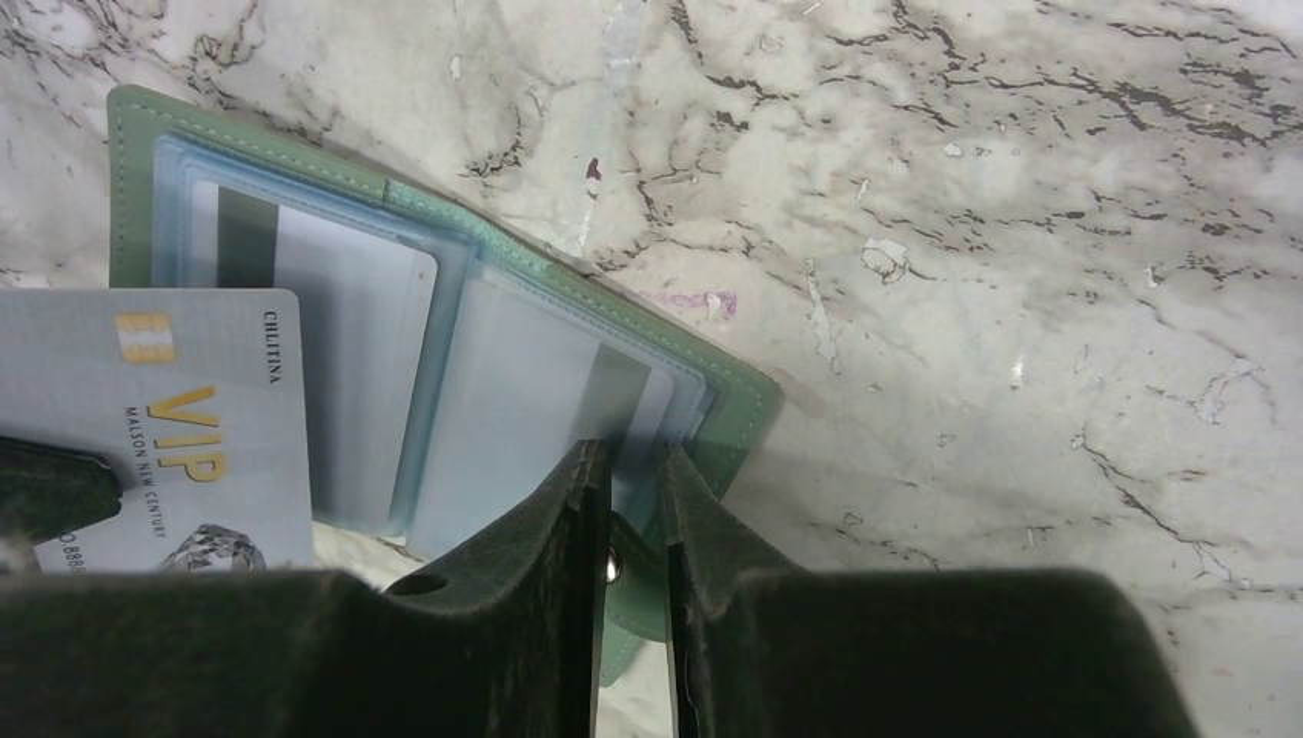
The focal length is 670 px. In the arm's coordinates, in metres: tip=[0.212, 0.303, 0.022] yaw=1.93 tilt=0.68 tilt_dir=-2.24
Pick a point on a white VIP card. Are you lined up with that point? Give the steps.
White VIP card: at (151, 375)
Going straight down, the gripper lands at: (639, 450)
Gap right in the picture ≈ -0.084 m
Gap up in the picture ≈ 0.024 m
Picture right, in the arm's axes = (cos(yaw), sin(yaw)) = (cos(1.93), sin(1.93)) = (-0.352, 0.936)
Picture up, in the arm's axes = (-sin(yaw), cos(yaw)) = (-0.936, -0.352)
Move = gap right × picture right + gap up × picture up = -0.084 × (-0.352, 0.936) + 0.024 × (-0.936, -0.352) = (0.007, -0.087) m
New position = tip + move = (0.212, 0.303) + (0.007, -0.087) = (0.219, 0.216) m
Length of the move = √(0.007² + (-0.087)²) = 0.087 m
Lined up (within 0.02 m)? 0.087 ≥ 0.02, so no
